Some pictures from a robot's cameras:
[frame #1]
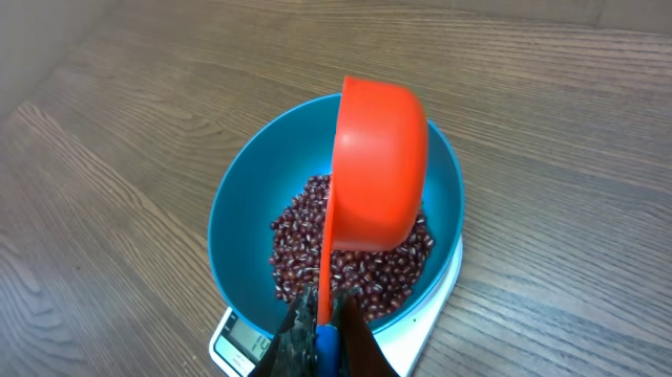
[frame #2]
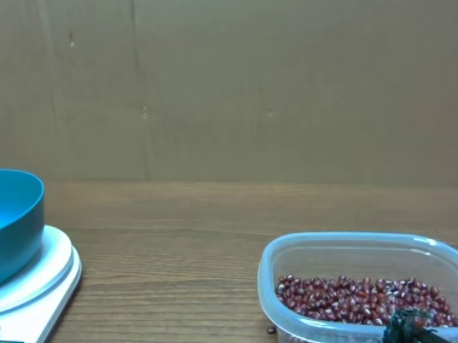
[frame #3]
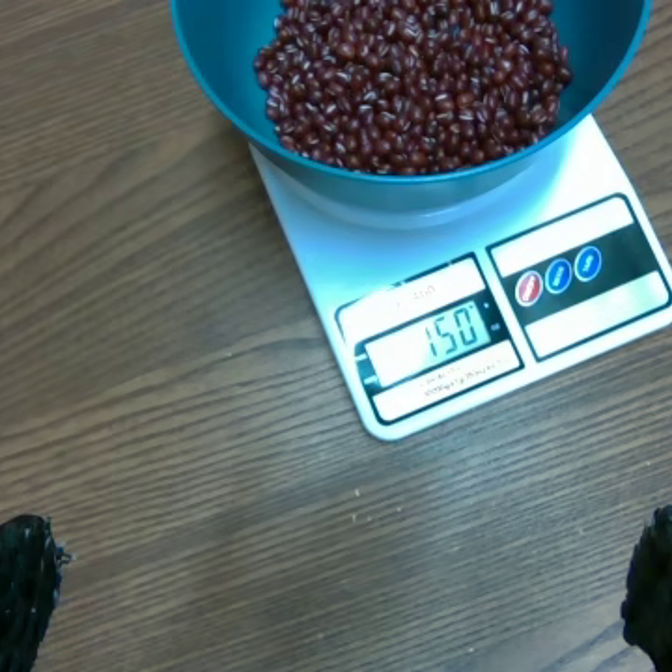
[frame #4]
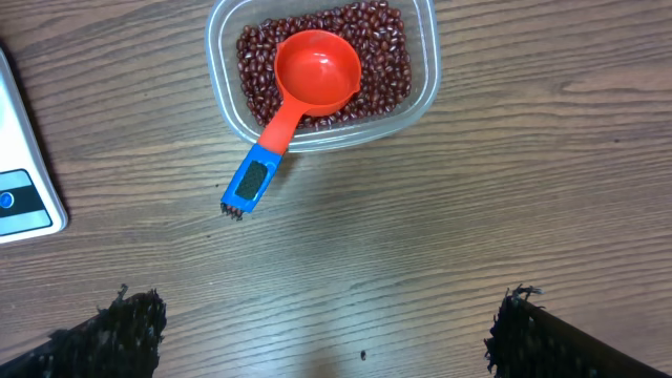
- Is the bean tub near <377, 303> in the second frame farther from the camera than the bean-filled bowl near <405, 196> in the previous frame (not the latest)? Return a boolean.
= True
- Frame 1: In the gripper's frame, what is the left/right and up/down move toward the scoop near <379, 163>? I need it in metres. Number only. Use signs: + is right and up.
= (0.012, 0.040)
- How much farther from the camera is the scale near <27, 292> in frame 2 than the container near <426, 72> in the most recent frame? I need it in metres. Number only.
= 0.102
